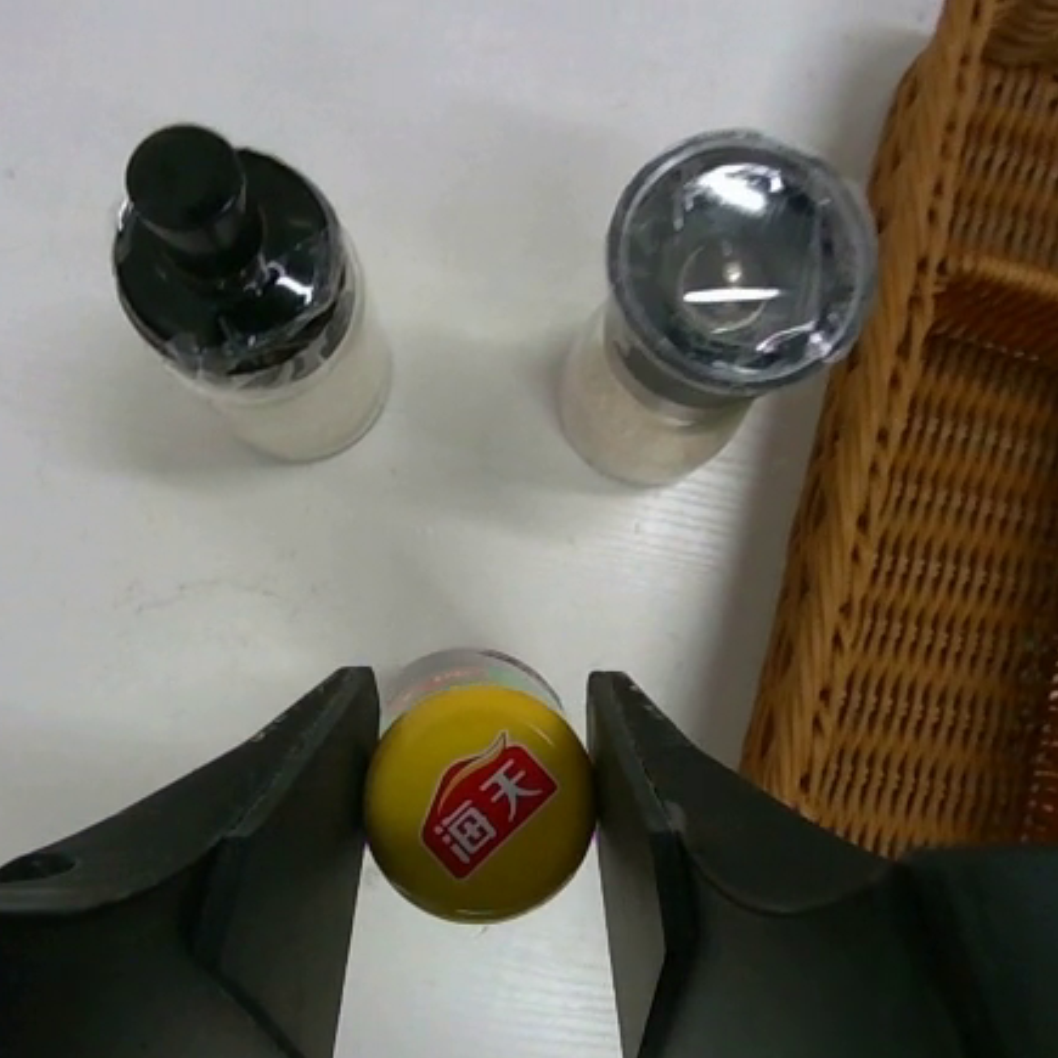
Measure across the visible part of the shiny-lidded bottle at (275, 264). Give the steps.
Actual size ≈ 5.7 cm
Opposite edges: (172, 368), (332, 208)
Size in the image = sqrt((332 - 172)^2 + (368 - 208)^2) = 226 px
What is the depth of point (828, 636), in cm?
28.1
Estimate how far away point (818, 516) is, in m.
0.306
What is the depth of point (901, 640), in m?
0.337
